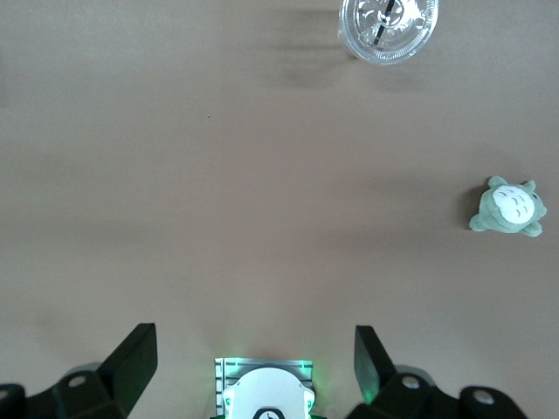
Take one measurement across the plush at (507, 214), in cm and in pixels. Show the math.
Physical size ~ 7.5 cm
Endpoints: (506, 232), (511, 184)
Apparent size = sqrt((511 - 506)**2 + (232 - 184)**2) = 48 px
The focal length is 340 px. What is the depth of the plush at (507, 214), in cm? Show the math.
Depth = focal length * physical size / apparent size = 340 * 7.5 / 48 = 53.1 cm
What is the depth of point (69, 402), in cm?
9.6
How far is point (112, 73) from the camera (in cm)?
48.8
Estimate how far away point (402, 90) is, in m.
0.50
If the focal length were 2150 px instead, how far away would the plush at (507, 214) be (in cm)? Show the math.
Depth = focal length * physical size / apparent size = 2150 * 7.5 / 48 = 335.9 cm
